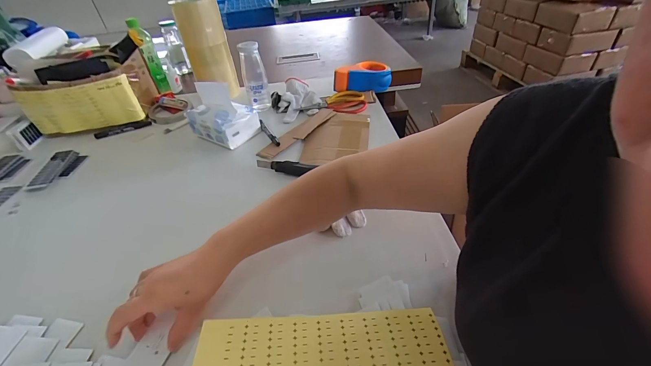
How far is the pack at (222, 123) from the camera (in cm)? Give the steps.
Edge pixels: (189, 126), (259, 121)
Real size across the view: about 16.5 cm
Size in the image = sqrt((259 - 189)^2 + (126 - 121)^2) = 70 px
Focal length: about 310 px
Depth = focal length * real size / size in the image = 310 * 16.5 / 70 = 73.1 cm
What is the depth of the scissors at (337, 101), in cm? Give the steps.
Edge pixels: (301, 107), (363, 110)
Real size across the view: about 16.3 cm
Size in the image = sqrt((363 - 301)^2 + (110 - 107)^2) = 62 px
Depth = focal length * real size / size in the image = 310 * 16.3 / 62 = 81.5 cm
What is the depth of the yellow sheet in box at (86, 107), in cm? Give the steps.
Edge pixels: (23, 113), (137, 98)
Real size across the view: about 28.2 cm
Size in the image = sqrt((137 - 23)^2 + (113 - 98)^2) = 115 px
Depth = focal length * real size / size in the image = 310 * 28.2 / 115 = 76.0 cm
